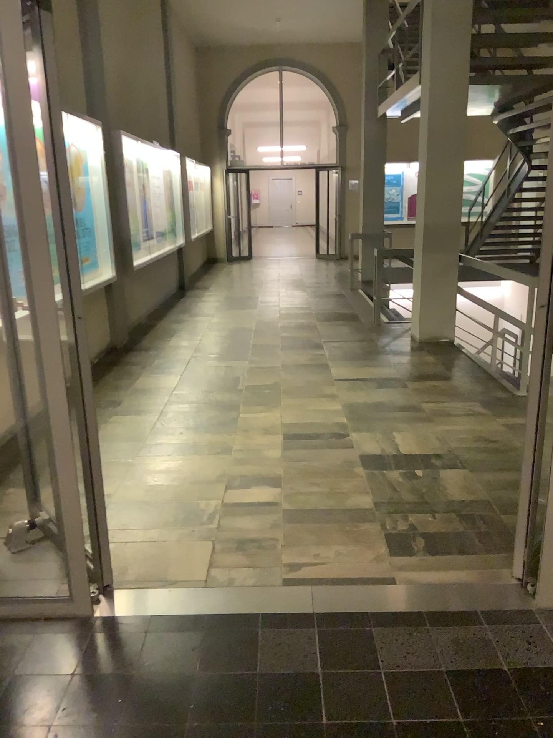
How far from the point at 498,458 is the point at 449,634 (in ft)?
5.22

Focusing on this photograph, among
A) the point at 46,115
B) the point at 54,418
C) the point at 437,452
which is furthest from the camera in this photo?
the point at 437,452

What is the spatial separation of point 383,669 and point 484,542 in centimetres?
90

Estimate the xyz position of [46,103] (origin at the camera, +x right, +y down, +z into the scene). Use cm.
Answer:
(-72, -81, 194)

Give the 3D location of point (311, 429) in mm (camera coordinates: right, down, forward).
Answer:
(235, 452, 4035)

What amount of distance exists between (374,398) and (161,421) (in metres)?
1.59

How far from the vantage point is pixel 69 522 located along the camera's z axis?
2139mm

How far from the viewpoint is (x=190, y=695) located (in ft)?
6.21

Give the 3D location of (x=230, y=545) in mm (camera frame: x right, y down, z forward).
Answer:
(-198, 812, 2709)

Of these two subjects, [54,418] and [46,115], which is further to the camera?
[54,418]

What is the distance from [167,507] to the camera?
120 inches

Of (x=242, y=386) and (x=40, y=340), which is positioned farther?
(x=242, y=386)

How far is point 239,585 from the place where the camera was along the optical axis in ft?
7.93

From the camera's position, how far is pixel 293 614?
2.24 meters

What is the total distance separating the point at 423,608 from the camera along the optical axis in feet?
7.41

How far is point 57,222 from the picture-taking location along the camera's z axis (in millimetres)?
2033

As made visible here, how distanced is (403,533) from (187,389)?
2.56m

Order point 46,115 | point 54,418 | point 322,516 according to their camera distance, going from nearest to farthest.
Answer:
point 46,115
point 54,418
point 322,516

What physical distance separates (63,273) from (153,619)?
4.17 feet

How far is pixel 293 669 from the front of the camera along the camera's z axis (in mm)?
1983

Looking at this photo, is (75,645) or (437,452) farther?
(437,452)

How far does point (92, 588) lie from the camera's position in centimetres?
234

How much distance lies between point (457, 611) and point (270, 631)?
2.26ft
